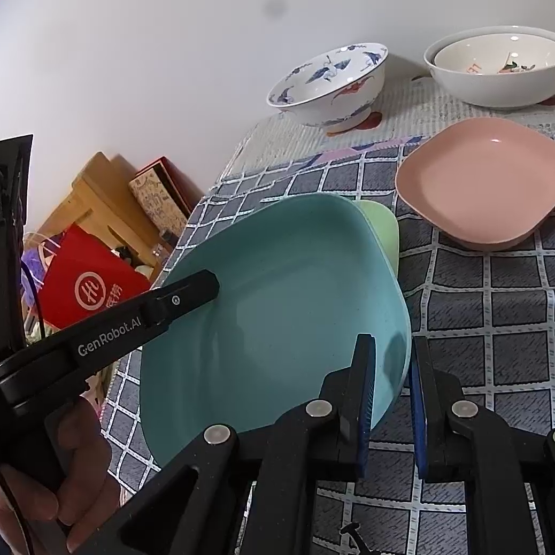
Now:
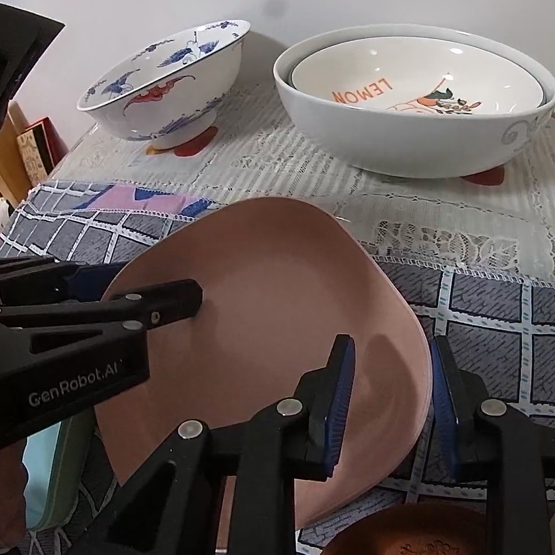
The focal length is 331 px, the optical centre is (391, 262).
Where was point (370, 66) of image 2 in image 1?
[469, 56]
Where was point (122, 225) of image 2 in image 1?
[364, 157]
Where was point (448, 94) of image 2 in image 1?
[514, 65]
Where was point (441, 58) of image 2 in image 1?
[507, 44]
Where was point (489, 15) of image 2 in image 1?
[520, 11]
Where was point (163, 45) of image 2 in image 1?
[305, 67]
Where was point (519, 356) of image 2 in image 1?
out of view
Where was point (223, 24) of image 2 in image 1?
[351, 47]
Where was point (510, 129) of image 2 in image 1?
out of view
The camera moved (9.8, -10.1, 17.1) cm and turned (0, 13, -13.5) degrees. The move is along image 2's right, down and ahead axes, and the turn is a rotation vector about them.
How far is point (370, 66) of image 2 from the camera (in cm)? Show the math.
Match in image 1: (469, 56)
Lens distortion: too large to triangulate
Estimated depth ≈ 25.7 cm
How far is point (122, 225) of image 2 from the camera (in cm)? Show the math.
Match in image 1: (364, 157)
Lens distortion: too large to triangulate
Estimated depth ≈ 16.2 cm
